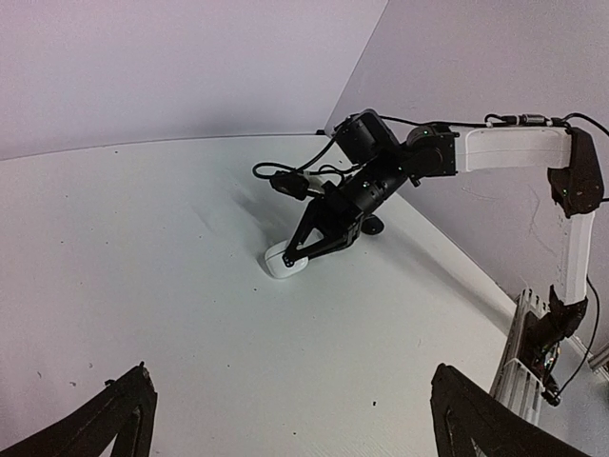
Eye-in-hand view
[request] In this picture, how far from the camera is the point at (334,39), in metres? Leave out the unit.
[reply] 0.709
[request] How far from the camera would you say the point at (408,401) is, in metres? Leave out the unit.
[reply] 0.343
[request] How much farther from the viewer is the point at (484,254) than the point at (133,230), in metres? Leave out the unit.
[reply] 0.346
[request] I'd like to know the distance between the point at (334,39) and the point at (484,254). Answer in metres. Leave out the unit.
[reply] 0.662
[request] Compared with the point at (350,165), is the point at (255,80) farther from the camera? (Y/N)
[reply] N
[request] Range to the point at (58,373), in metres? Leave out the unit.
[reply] 0.217
